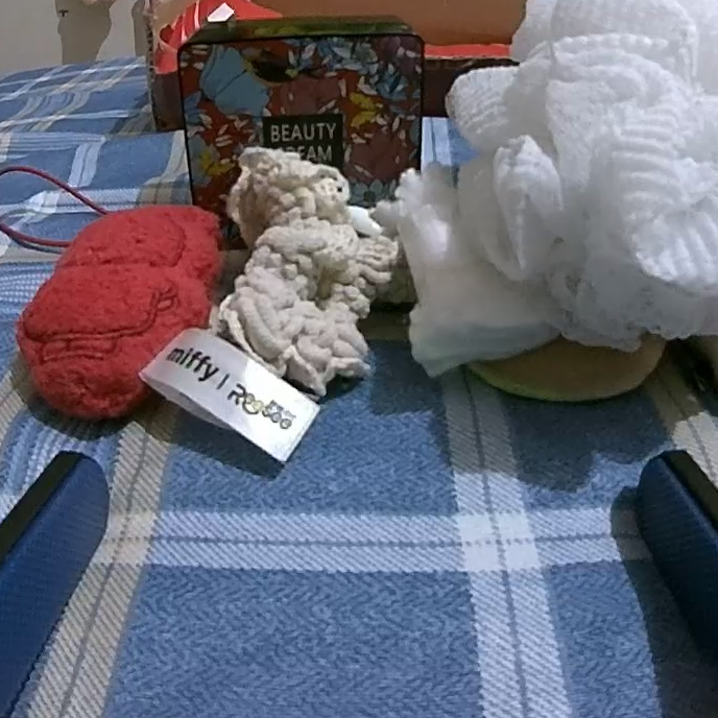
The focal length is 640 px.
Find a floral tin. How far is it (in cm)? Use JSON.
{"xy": [303, 106], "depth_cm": 17.2}
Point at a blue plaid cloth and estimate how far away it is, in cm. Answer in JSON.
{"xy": [350, 576], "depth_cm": 9.5}
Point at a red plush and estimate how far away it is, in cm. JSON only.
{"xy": [115, 300], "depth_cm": 12.0}
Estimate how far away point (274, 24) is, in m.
0.183
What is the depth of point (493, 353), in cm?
13.0
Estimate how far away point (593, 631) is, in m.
0.083
